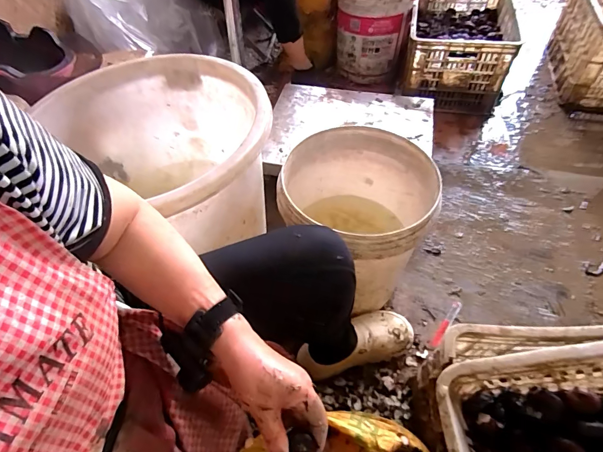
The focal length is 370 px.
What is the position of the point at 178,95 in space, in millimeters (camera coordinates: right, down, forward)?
(-280, -297, 817)

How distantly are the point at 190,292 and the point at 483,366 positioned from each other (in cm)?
37.3

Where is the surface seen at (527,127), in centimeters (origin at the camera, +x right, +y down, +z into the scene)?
(81.9, -36.1, 139.9)

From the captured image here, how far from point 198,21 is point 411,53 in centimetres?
81.1

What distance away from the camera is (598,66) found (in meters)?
1.308

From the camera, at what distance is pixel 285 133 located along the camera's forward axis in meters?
1.161

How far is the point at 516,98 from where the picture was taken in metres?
1.498

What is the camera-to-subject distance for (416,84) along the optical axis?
1.398 metres

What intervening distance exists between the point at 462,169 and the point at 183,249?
1.094 m

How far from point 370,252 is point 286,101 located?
2.672ft

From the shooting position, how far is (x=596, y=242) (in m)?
1.088

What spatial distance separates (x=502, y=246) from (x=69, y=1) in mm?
1522

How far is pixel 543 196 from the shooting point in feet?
3.872

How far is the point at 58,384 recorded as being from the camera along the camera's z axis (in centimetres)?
23.2

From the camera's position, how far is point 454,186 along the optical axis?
1198 mm

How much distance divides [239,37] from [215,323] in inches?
35.40

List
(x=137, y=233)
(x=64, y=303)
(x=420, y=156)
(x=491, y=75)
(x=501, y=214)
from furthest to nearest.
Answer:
(x=491, y=75)
(x=501, y=214)
(x=420, y=156)
(x=137, y=233)
(x=64, y=303)

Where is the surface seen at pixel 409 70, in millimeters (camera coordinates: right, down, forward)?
(389, -568, 1363)

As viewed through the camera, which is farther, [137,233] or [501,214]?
[501,214]

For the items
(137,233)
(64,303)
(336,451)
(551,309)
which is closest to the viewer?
(64,303)

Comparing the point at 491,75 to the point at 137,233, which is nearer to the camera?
the point at 137,233

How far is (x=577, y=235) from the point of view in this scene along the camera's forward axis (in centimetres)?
110.1
